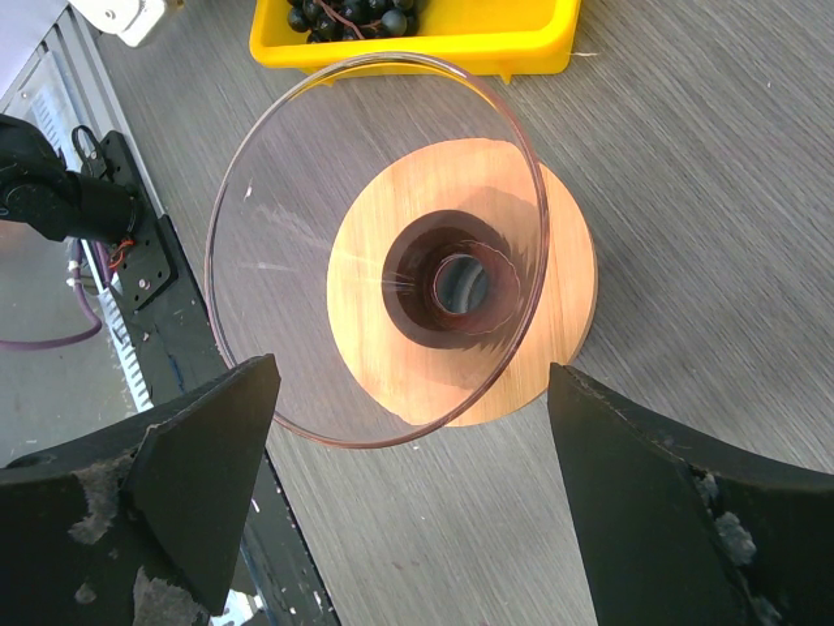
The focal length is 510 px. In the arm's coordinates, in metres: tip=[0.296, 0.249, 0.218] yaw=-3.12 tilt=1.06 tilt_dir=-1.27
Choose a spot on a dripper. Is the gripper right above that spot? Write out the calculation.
Dripper: at (568, 261)
Going straight down, the gripper lands at: (475, 374)
Gap right in the picture: about 0.037 m
Gap up in the picture: about 0.042 m
Picture right, in the arm's axes = (cos(yaw), sin(yaw)) = (cos(-3.12), sin(-3.12)) = (-1.000, -0.022)
Picture up, in the arm's axes = (-sin(yaw), cos(yaw)) = (0.022, -1.000)
Move = gap right * picture right + gap up * picture up = 0.037 * (-1.000, -0.022) + 0.042 * (0.022, -1.000) = (-0.036, -0.043) m
Goal = tip + move = (0.296, 0.249) + (-0.036, -0.043) = (0.260, 0.206) m
Distance to move = sqrt((-0.036)^2 + (-0.043)^2) = 0.056 m
Lined up (within 0.02 m)? 0.056 >= 0.02, so no
